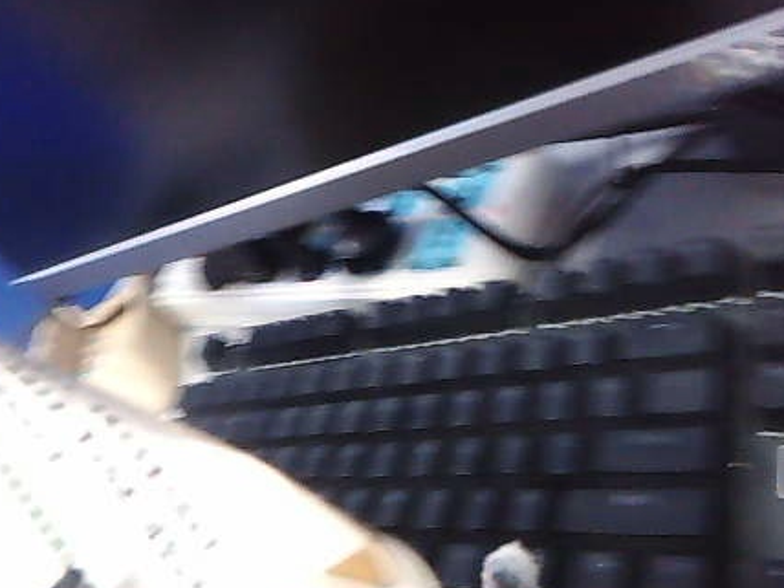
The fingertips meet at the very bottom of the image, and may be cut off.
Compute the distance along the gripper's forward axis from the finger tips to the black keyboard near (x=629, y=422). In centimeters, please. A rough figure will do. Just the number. 14
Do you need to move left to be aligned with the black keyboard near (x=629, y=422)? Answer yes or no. no
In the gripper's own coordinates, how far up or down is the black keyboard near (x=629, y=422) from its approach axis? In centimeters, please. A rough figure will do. 10 down
